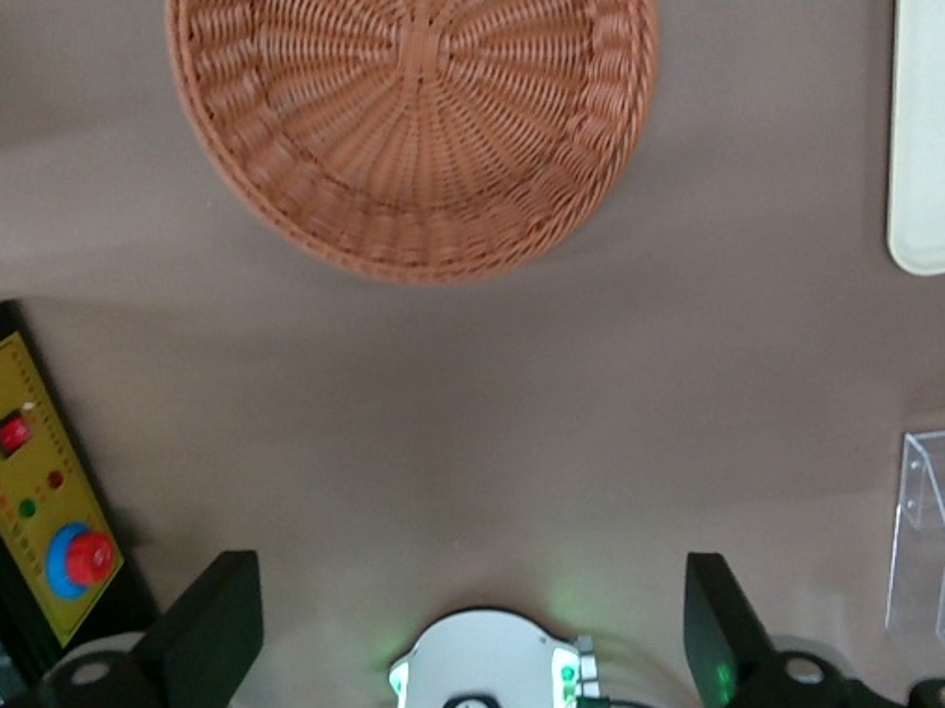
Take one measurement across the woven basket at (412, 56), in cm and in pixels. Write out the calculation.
Real size ≈ 28.7 cm
Edges: (178, 79), (653, 79)
Size in pixels = 653 - 178 = 475 px
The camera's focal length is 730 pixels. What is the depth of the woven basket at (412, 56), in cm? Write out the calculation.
Distance = focal length × real size / size in pixels = 730 × 28.7 / 475 = 44.1 cm
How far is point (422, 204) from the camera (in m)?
0.513
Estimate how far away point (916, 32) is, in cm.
48.1
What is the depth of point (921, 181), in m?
0.523
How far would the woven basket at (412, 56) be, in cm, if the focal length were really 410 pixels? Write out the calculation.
Distance = focal length × real size / size in pixels = 410 × 28.7 / 475 = 24.8 cm
